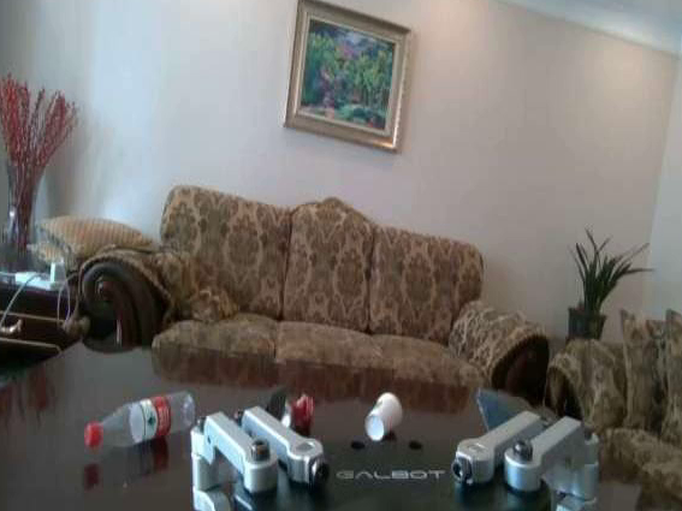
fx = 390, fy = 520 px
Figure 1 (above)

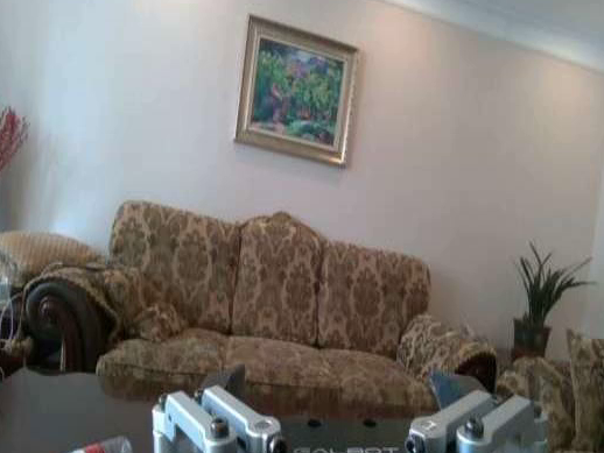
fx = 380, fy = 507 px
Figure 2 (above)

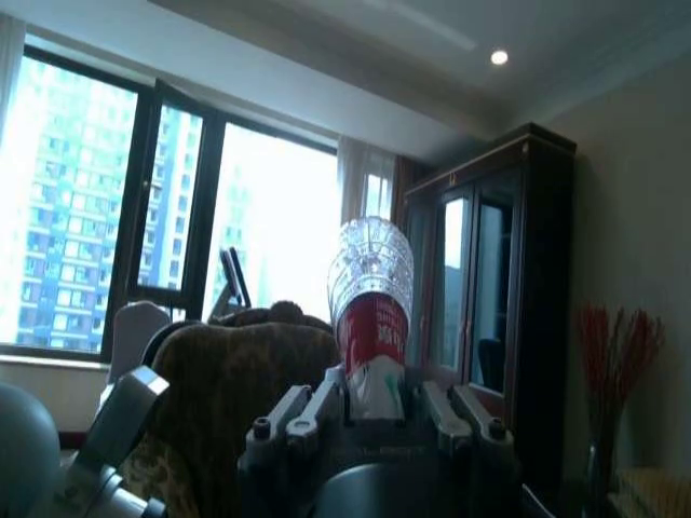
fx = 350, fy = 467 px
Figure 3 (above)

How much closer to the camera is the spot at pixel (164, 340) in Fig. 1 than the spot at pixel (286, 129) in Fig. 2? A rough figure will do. 3ft
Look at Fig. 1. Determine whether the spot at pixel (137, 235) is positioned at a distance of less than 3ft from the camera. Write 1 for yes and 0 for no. 0
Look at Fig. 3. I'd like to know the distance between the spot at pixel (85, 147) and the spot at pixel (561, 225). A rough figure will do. 10ft
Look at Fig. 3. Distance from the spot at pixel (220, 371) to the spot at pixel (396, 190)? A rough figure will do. 7ft
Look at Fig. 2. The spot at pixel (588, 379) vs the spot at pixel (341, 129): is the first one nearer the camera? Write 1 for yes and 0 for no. 1
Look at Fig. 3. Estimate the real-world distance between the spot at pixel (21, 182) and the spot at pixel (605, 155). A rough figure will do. 11ft
